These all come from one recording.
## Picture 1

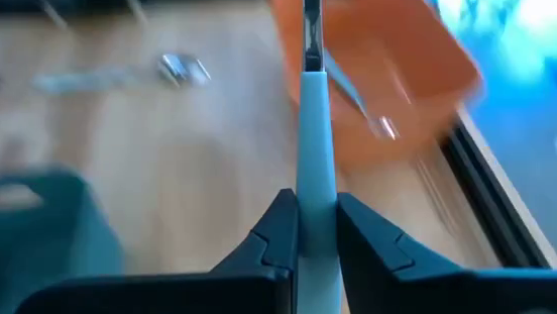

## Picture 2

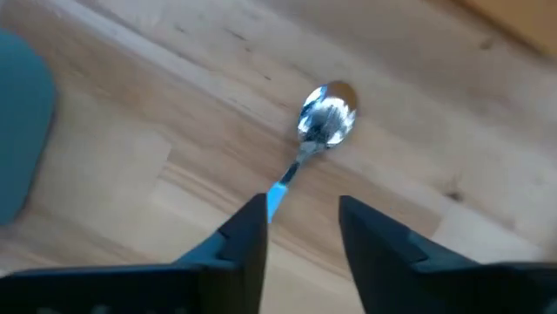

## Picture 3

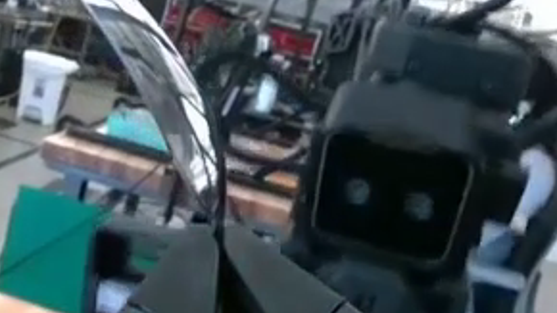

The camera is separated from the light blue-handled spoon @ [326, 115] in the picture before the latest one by 0.166 m.
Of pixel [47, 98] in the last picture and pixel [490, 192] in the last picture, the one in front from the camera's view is pixel [490, 192] in the last picture.
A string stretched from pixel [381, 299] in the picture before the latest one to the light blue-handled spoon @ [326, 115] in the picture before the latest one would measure 0.112 m.
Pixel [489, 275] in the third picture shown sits 1.670 m from the camera.
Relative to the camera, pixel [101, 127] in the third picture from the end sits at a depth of 0.330 m.
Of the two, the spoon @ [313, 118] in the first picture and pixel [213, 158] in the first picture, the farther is pixel [213, 158] in the first picture.
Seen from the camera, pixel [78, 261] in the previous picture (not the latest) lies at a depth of 0.185 m.
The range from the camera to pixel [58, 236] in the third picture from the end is 0.242 m.
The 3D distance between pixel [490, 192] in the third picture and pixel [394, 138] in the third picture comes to 0.034 m.
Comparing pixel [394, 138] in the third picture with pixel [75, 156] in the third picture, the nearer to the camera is pixel [394, 138] in the third picture.
